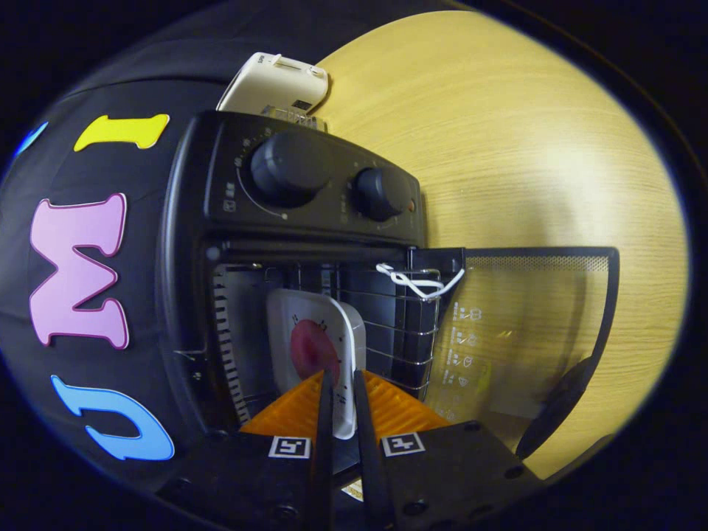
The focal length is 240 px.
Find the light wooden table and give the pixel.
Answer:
(527, 147)

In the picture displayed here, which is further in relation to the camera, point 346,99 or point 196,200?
point 346,99

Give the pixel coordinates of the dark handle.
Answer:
(560, 405)

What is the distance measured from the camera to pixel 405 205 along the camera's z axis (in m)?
0.14

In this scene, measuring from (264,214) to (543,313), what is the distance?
19.6 centimetres

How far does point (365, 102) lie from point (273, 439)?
0.38m

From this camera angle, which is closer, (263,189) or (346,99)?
(263,189)

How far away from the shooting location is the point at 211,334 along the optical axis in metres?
0.08

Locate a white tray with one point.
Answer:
(304,311)

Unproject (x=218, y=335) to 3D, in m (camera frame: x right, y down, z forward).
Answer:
(-0.056, 0.033, 0.086)

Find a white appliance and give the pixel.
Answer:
(276, 81)

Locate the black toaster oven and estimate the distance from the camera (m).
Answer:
(306, 184), 0.092 m

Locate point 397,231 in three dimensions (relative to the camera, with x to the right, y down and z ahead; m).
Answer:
(0.031, -0.027, 0.165)

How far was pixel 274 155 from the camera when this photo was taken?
0.08 m

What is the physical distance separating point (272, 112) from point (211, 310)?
350 mm

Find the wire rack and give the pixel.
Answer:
(401, 332)

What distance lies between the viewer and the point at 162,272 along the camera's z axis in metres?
0.07

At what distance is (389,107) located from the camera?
0.23m

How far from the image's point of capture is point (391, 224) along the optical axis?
0.16 m

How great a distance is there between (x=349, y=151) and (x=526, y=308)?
0.581 ft

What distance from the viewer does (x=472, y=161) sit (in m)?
0.18

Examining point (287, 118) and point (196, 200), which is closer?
point (196, 200)

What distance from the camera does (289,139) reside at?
86mm
